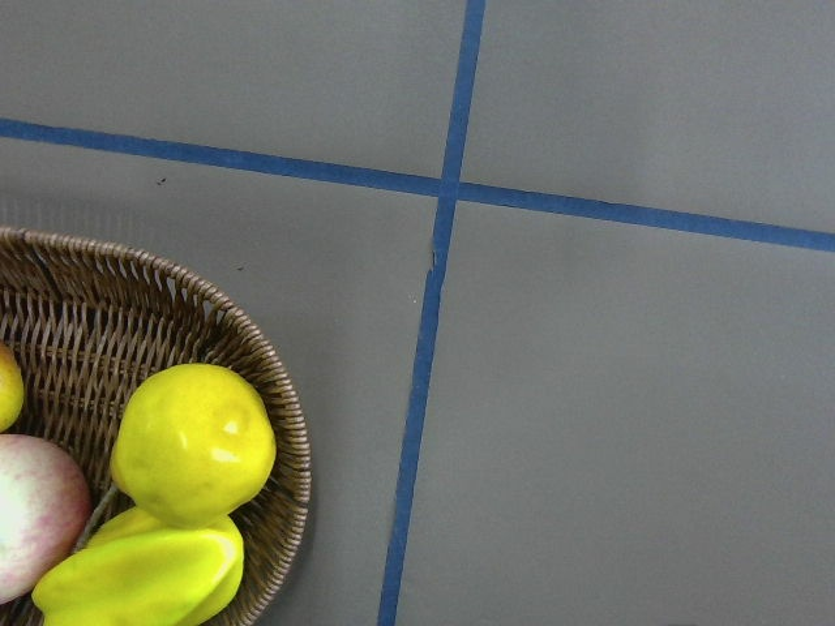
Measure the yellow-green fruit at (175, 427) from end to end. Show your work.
Real size ≈ 7.3 cm
Edge pixels: (136, 388), (248, 500)
Size in pixels = √((248 - 136)² + (500 - 388)²) = 158 px
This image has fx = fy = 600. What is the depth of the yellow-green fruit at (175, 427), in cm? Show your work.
Distance = focal length × real size / size in pixels = 600 × 7.3 / 158 = 27.7 cm
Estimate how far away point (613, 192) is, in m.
0.33
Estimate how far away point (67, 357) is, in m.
0.33
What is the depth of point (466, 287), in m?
0.34
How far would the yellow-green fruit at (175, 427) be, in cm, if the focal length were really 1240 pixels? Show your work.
Distance = focal length × real size / size in pixels = 1240 × 7.3 / 158 = 57.3 cm
